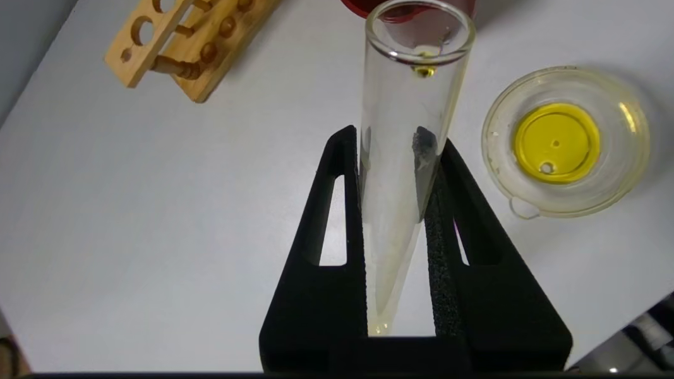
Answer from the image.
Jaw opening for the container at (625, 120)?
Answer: 0.102 m
